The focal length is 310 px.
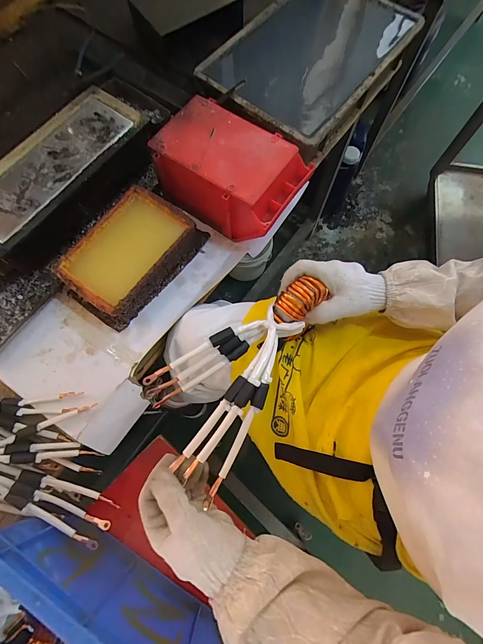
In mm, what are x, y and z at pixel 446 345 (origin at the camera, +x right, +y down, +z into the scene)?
(184, 21, 281)

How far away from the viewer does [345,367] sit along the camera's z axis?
44.0cm

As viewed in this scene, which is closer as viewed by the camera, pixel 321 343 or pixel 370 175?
pixel 321 343

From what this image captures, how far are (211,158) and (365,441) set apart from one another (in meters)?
0.458

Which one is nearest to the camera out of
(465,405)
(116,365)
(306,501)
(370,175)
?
(465,405)

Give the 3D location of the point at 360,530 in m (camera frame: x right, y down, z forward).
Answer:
(0.154, 0.269, 0.405)

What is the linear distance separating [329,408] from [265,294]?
88.2cm

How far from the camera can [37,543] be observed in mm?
412

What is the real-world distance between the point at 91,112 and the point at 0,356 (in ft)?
1.448

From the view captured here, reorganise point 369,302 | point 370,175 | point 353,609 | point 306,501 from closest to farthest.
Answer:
point 353,609
point 369,302
point 306,501
point 370,175

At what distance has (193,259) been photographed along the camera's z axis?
0.560 meters

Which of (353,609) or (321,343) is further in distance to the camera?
(321,343)

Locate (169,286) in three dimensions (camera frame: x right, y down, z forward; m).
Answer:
(-0.124, -0.061, 0.547)

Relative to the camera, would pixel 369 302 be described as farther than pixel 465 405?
Yes

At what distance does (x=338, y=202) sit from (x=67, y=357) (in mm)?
1348

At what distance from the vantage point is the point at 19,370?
0.505 m

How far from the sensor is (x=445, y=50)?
6.252 feet

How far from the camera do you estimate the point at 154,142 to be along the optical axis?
0.496 m

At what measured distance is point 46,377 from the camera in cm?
50.1

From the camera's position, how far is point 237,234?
53.6cm

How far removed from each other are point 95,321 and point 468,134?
1622mm

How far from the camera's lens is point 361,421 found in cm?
40.0

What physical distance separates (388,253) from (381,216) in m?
0.189
